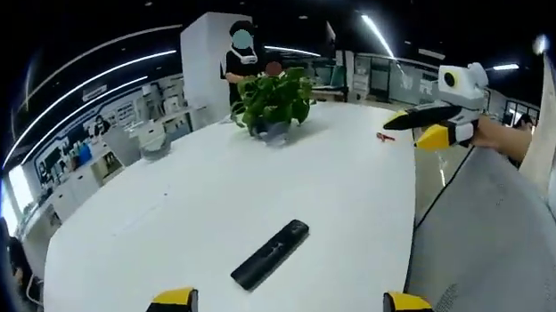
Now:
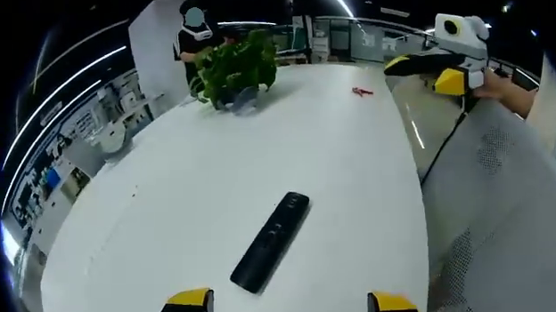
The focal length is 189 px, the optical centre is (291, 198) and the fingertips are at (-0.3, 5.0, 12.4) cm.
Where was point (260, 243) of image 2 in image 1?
[260, 254]
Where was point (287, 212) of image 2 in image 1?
[288, 235]
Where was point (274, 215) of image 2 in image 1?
[277, 235]
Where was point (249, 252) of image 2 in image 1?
[250, 259]
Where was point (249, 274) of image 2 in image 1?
[246, 275]
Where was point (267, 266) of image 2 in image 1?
[262, 271]
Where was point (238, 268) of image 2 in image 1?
[238, 269]
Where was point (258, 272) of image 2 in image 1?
[254, 275]
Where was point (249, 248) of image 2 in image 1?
[251, 256]
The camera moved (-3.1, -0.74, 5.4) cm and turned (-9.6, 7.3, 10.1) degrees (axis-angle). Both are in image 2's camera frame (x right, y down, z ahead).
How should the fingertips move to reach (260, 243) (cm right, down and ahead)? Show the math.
Match in image 1: (260, 254)
Lens distortion: too large to triangulate
Depth by eye ≈ 22.2 cm
Right of the camera ≈ -3.8 cm
Down from the camera ≈ 5.4 cm
Offset = (right, down, depth) − fingertips = (-3.8, 5.4, 22.2) − (-0.3, 5.0, 12.4) = (-3.5, 0.4, 9.8) cm
Is that point where the fingertips would close? no
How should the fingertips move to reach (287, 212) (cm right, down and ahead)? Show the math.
Match in image 1: (288, 235)
Lens distortion: small
With the camera's turn undone = (288, 235) rotated by (9.6, -7.3, -10.1) degrees = (268, 205)
Shift in x = 268 − 287 = -19 px
Pixels from centre = 268 − 291 = -23 px
Depth = (focal length × move right − pixels from centre × move ahead) ÷ shift = (189 × (-3.1) − (-23) × 5.4) ÷ (-19) = (-585.9 − (-124.2)) ÷ (-19) = -461.7 ÷ (-19) = 24.3 cm
Right of the camera = (x − centre x) × depth ÷ focal length = (287 − 291) × 24.3 ÷ 189 = -0.5 cm
Down from the camera = (y − centre y) × depth ÷ focal length = (212 − 198) × 24.3 ÷ 189 = 1.8 cm
Offset = (right, down, depth) − fingertips = (-0.5, 1.8, 24.3) − (-0.3, 5.0, 12.4) = (-0.2, -3.2, 11.9) cm
Is that point where the fingertips would close? no
